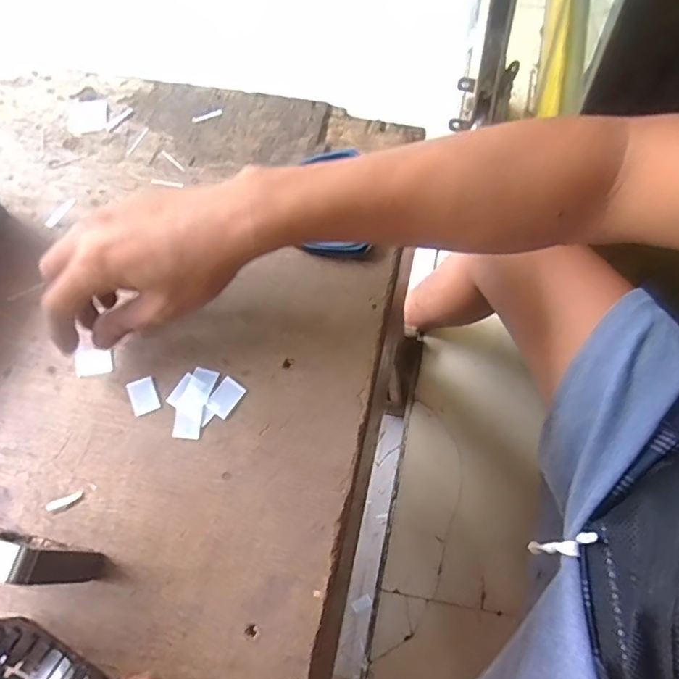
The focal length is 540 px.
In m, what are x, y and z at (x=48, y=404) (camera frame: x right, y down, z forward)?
(-0.205, 0.048, 0.403)

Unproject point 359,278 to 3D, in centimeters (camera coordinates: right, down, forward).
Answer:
(1.6, -4.5, 41.6)

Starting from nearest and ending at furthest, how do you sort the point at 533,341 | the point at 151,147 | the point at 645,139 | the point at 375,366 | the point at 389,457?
the point at 645,139 → the point at 375,366 → the point at 151,147 → the point at 533,341 → the point at 389,457

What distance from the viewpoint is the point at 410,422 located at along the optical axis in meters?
0.86

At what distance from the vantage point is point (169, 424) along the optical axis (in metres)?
0.39

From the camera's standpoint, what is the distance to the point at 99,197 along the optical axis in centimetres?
47.2

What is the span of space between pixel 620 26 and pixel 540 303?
0.785ft

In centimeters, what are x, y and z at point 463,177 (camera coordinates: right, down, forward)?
(7.4, -9.5, 32.2)

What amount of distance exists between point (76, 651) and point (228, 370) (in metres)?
0.20

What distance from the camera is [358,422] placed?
1.221ft

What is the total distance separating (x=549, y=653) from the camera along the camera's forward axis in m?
0.43

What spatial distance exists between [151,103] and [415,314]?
474mm

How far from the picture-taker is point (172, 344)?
41.0 centimetres

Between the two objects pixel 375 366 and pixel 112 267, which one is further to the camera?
pixel 375 366

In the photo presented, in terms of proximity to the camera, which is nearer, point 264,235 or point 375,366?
point 264,235

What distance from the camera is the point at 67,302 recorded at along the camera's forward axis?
1.112 ft

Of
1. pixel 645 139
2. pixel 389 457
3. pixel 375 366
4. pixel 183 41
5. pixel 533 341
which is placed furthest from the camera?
pixel 183 41

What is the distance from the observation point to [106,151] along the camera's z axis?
0.49 metres

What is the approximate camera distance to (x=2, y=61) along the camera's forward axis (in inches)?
87.55

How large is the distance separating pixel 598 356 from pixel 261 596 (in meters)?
0.37

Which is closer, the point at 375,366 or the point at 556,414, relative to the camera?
the point at 375,366

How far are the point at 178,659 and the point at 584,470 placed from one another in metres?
0.36

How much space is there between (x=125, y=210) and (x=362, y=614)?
31.13 inches
